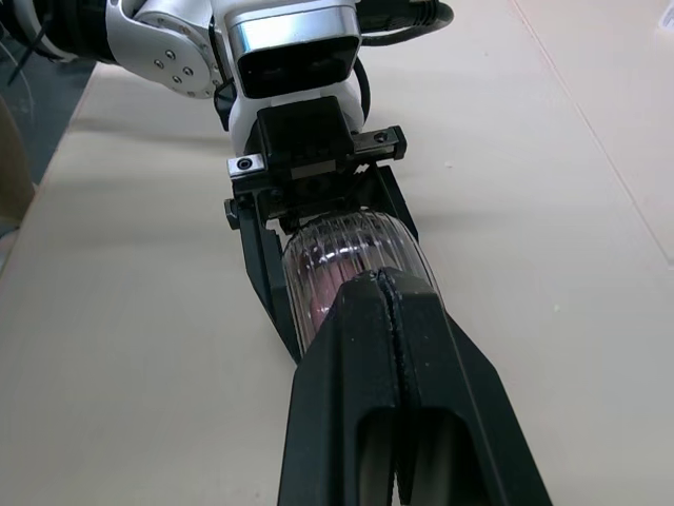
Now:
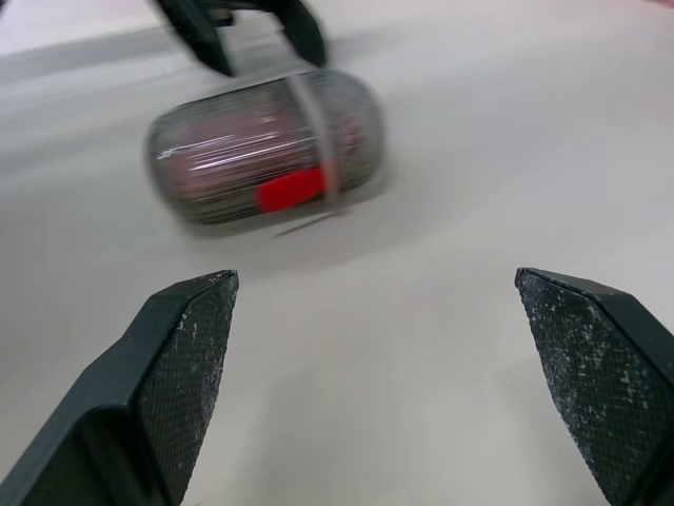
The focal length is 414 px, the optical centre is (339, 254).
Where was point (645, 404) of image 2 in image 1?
on the gripper
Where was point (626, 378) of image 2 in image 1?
on the gripper
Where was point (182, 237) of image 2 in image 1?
[280, 355]
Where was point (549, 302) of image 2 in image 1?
on the gripper
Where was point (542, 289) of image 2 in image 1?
on the gripper
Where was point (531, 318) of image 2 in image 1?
on the gripper
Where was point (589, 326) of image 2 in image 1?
on the gripper
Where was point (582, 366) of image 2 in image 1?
on the gripper
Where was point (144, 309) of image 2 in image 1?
on the gripper
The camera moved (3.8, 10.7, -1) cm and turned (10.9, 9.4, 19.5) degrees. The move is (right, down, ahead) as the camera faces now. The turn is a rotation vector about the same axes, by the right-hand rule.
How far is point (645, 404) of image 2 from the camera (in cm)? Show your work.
Same point in image 1: it moves with the camera, so can't triangulate
Estimated depth ≈ 6.0 cm
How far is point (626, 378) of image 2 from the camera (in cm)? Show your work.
Same point in image 1: it moves with the camera, so can't triangulate
Estimated depth ≈ 6.3 cm
